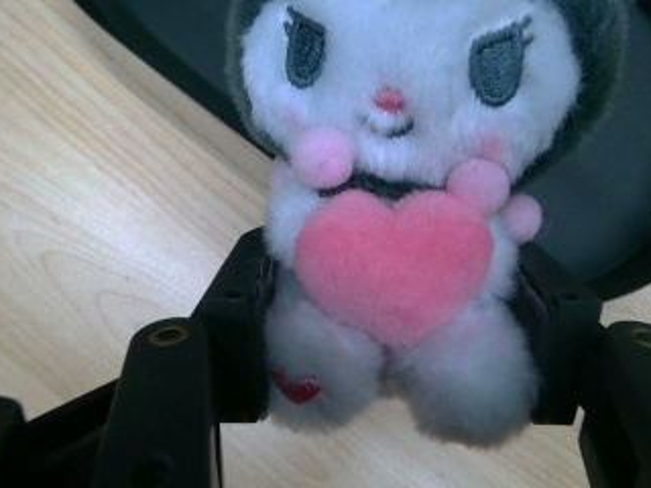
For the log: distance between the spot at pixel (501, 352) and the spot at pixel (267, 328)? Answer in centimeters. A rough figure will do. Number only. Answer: 4
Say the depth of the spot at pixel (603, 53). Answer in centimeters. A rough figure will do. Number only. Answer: 6
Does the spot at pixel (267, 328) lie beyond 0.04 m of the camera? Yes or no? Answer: yes
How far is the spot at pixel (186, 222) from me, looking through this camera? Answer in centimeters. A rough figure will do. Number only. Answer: 19
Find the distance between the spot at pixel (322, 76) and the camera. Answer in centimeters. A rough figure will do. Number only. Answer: 6
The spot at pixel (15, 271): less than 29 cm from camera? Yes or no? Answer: yes
